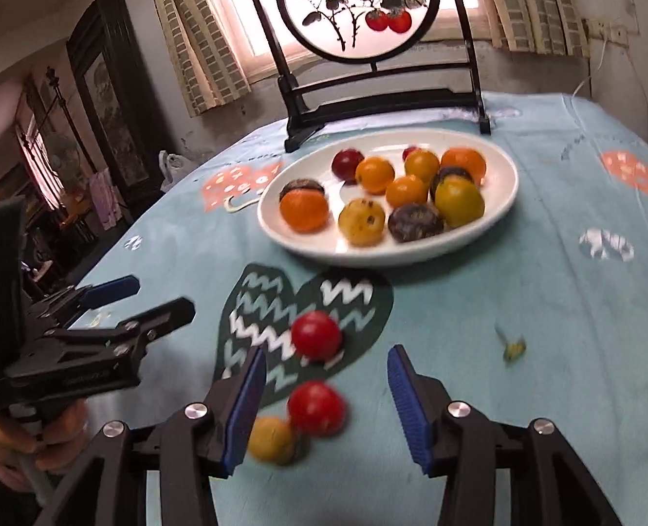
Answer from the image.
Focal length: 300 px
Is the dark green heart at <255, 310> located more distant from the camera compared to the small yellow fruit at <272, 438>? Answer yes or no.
yes

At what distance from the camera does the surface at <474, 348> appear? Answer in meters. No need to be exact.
0.15

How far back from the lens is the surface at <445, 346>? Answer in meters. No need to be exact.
0.16

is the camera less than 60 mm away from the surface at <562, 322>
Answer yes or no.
no

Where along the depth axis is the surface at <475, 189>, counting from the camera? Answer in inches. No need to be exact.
8

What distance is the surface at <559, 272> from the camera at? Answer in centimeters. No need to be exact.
16

